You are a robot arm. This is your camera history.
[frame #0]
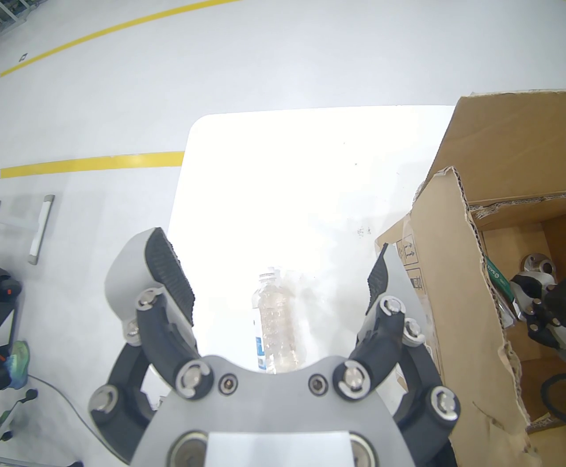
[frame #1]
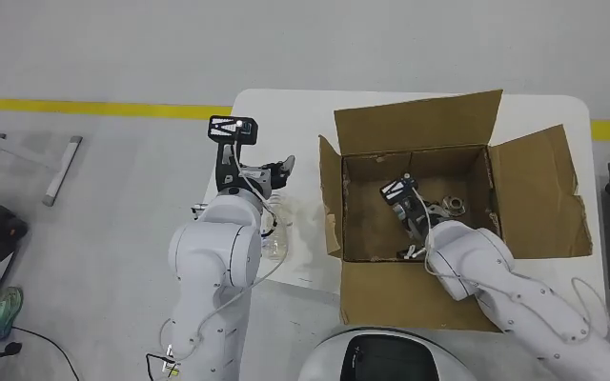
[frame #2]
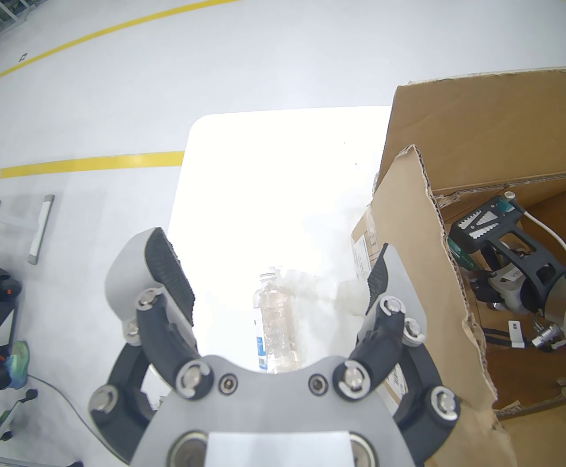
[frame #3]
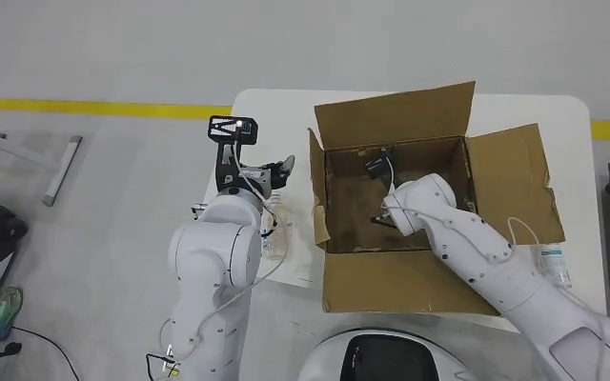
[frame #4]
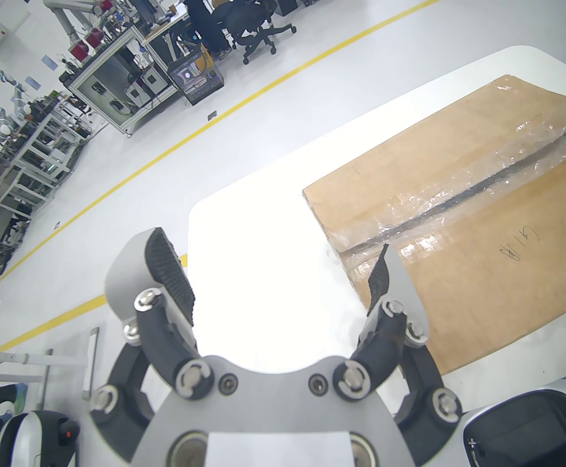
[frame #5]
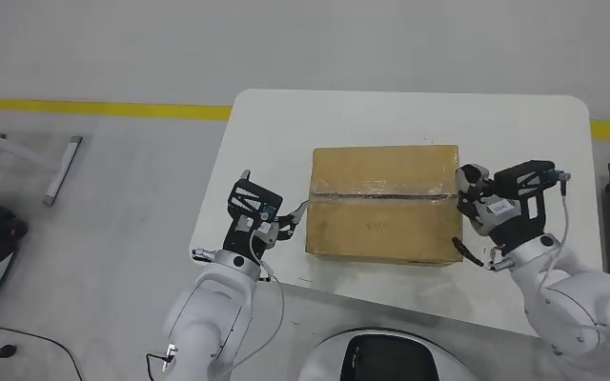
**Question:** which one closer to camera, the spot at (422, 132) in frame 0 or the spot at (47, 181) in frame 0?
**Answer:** spot at (422, 132) in frame 0

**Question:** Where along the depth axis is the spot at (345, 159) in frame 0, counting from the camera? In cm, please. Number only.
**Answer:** 42.8

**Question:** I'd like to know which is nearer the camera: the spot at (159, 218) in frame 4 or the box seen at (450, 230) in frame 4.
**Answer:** box seen at (450, 230) in frame 4

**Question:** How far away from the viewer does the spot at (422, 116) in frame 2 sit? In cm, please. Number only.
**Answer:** 16.9

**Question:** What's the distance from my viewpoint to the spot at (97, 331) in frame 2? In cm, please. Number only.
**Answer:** 109.1

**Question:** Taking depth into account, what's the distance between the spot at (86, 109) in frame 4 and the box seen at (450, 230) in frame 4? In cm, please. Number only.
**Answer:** 706.3

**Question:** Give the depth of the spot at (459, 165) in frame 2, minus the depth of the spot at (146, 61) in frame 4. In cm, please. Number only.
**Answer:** -253.9

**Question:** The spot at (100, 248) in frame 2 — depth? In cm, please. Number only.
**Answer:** 120.1

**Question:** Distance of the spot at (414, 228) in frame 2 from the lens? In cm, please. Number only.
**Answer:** 17.0

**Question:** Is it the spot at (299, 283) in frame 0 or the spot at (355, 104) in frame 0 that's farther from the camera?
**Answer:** spot at (355, 104) in frame 0

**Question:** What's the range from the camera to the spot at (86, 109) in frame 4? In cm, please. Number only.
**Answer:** 461.5

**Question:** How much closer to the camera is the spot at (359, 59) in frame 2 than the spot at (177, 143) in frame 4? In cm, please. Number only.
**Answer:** 105.6

